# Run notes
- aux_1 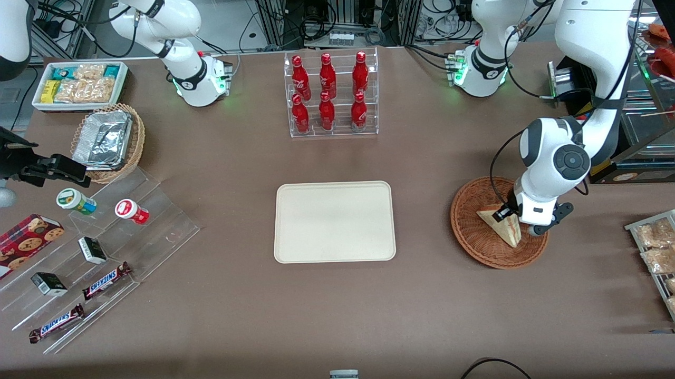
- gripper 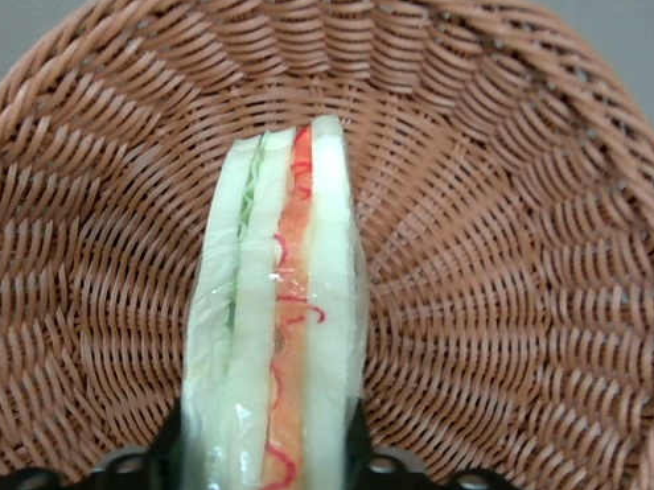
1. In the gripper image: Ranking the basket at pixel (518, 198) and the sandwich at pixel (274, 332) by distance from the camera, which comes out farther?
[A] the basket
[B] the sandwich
[A]
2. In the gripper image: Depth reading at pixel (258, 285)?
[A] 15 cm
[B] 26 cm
[A]
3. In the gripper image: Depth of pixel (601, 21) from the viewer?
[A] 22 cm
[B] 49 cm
[A]
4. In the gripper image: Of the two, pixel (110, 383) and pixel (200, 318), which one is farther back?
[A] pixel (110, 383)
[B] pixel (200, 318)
[A]
